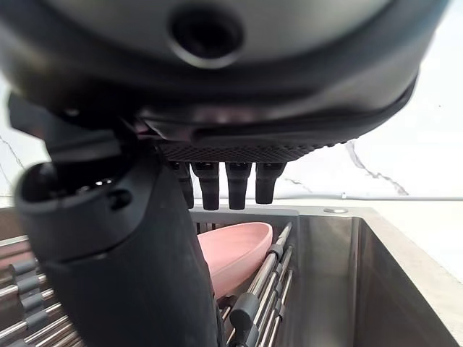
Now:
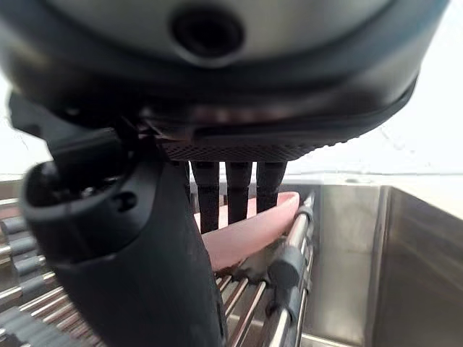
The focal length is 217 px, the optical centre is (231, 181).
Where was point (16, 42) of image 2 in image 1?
on the gripper
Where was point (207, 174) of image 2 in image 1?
on the gripper
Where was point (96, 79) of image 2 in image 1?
on the gripper
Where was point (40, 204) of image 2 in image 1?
on the gripper
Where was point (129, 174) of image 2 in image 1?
on the gripper
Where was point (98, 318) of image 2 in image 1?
on the gripper
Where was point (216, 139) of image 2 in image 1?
on the gripper
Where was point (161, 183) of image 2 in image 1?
on the gripper
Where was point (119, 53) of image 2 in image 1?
on the gripper
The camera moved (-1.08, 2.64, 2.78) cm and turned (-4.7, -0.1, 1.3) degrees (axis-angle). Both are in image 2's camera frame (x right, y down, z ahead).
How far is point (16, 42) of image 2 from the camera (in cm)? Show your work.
Match in image 1: it moves with the camera, so can't triangulate
Depth ≈ 3.9 cm
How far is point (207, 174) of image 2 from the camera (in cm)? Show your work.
Match in image 1: it moves with the camera, so can't triangulate
Depth ≈ 13.2 cm
